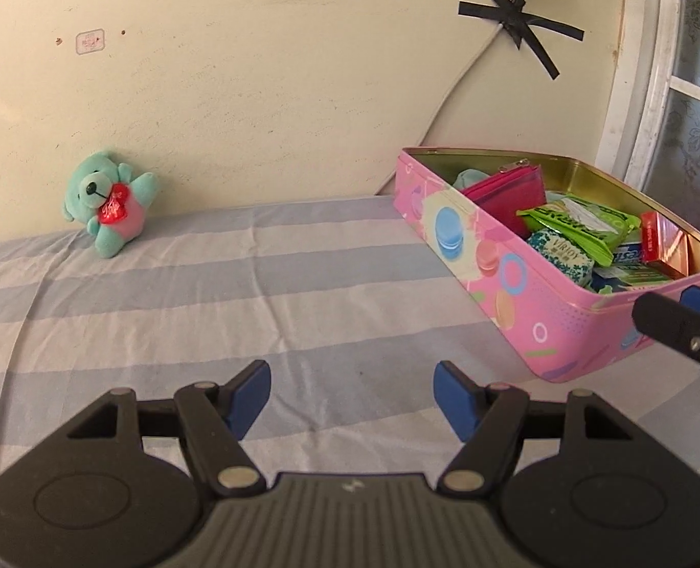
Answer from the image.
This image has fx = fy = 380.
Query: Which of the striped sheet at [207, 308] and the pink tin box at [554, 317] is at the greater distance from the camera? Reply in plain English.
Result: the striped sheet
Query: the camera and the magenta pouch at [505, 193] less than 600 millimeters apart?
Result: Yes
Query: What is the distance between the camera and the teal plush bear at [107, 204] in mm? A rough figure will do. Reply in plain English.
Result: I'd say 305 millimeters.
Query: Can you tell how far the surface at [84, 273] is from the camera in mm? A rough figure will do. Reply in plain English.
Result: It's 287 millimeters away.
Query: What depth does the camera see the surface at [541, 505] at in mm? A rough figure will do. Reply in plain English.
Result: The camera is 50 millimeters from the surface at [541, 505].
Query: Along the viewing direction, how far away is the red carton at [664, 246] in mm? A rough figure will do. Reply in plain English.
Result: Roughly 291 millimeters.
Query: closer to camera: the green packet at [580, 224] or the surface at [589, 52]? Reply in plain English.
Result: I'd say the green packet at [580, 224].
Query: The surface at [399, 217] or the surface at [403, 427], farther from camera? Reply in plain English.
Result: That would be the surface at [399, 217].
